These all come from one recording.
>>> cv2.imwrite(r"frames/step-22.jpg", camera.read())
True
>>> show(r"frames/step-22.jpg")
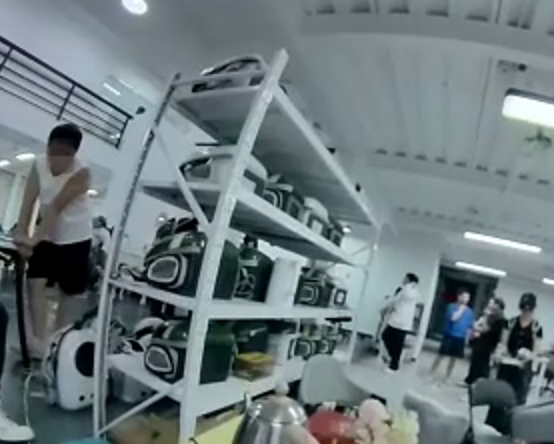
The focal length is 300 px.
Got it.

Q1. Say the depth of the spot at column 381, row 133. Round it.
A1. 11 feet.

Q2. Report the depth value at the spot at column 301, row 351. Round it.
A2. 7 feet.

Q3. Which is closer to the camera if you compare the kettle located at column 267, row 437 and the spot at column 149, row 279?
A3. The kettle located at column 267, row 437.

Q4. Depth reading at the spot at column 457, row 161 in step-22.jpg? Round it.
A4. 10 feet.

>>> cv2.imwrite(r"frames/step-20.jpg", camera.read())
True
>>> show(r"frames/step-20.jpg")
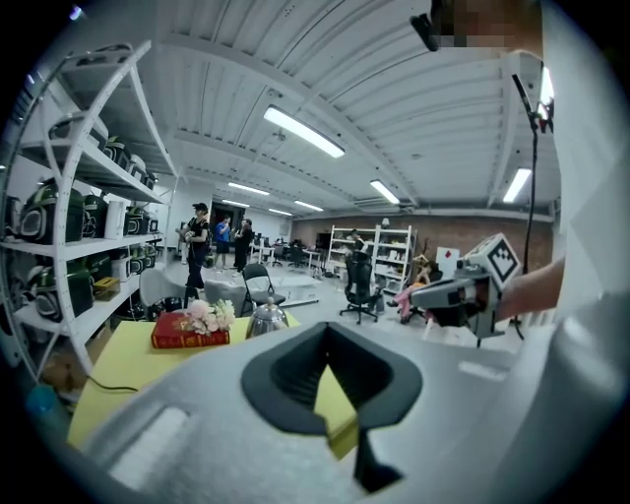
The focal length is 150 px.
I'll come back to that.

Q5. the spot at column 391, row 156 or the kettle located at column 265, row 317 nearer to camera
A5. The kettle located at column 265, row 317.

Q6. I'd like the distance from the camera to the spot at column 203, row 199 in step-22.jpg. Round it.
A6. 5 feet.

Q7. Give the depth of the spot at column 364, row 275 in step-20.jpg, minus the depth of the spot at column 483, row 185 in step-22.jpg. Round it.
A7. -2 feet.

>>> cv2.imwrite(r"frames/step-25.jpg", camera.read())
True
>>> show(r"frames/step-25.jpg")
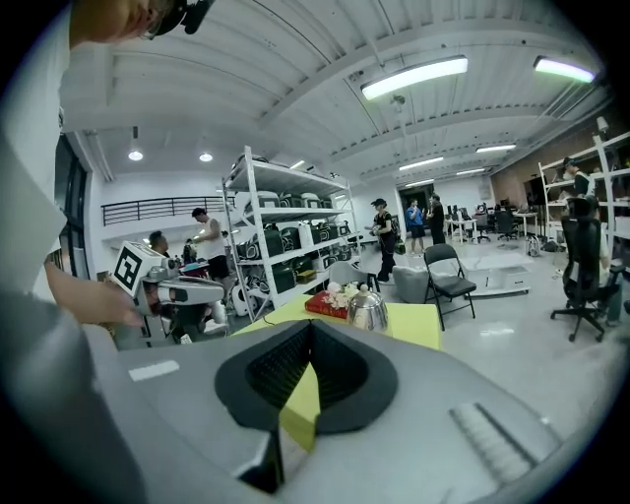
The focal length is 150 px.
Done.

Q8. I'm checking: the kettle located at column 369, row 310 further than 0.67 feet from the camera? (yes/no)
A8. Yes.

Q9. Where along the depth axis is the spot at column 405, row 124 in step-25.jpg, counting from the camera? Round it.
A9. 7 feet.

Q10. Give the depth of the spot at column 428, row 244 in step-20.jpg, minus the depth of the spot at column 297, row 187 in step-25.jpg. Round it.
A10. 5 feet.

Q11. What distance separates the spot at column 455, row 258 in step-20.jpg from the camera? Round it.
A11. 9 feet.

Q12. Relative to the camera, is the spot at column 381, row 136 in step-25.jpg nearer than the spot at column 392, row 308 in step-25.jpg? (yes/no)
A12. No.

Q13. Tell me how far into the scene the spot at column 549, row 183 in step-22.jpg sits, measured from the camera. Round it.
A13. 8 feet.

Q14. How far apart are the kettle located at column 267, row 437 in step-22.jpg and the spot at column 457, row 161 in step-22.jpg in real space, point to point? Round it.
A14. 11 feet.

